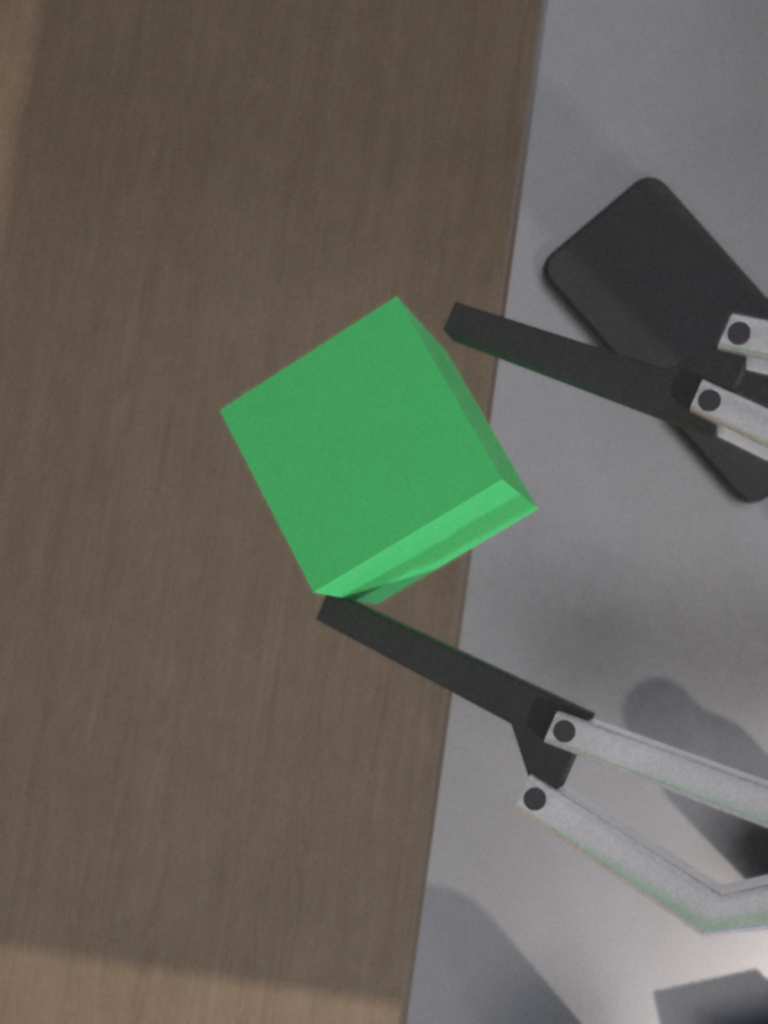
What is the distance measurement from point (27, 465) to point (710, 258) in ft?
2.633

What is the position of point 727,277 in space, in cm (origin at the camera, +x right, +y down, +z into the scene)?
(15.5, -10.6, 54.0)

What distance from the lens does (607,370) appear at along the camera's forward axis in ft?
0.828

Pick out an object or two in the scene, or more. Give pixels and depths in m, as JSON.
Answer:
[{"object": "phone", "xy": [663, 303], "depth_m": 0.539}]

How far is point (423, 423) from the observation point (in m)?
0.244

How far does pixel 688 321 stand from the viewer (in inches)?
21.21

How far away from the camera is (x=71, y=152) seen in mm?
1191

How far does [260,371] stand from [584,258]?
669mm

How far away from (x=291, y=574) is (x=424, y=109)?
1.580 ft

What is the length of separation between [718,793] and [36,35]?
1179mm

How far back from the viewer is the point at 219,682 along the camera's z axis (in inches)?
45.39

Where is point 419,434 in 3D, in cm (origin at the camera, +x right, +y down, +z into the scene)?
(0.7, -1.6, 24.4)

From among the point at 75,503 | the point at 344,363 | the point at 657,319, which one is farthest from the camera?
the point at 75,503

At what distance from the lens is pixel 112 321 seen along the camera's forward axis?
1.179 m

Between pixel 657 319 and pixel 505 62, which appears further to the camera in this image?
pixel 505 62

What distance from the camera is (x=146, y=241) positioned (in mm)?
1185

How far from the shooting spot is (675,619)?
0.537m

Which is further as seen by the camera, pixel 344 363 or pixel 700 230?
pixel 700 230
